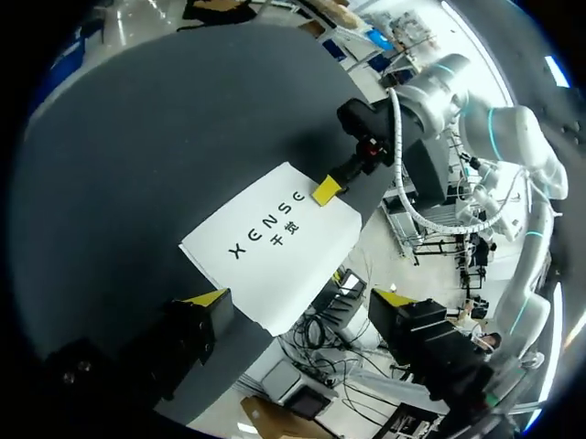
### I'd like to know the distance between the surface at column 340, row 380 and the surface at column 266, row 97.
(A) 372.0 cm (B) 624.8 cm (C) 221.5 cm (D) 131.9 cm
D

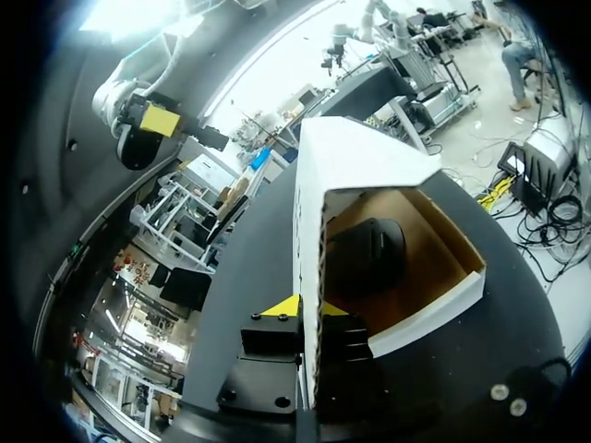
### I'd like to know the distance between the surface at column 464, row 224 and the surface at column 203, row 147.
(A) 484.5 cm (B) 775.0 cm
A

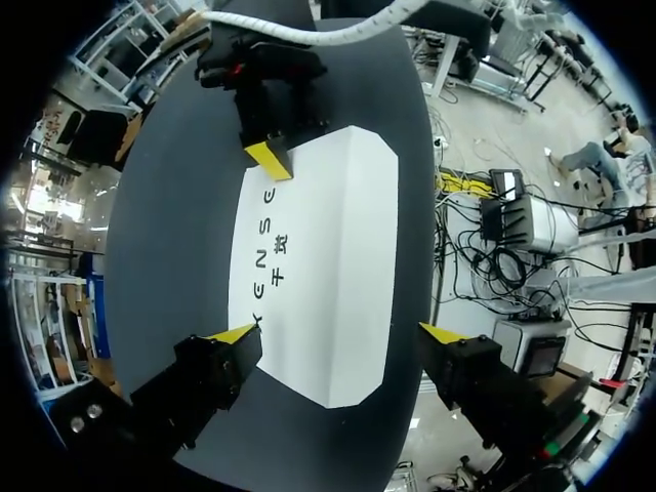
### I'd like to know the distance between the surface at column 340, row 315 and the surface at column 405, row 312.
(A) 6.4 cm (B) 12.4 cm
B

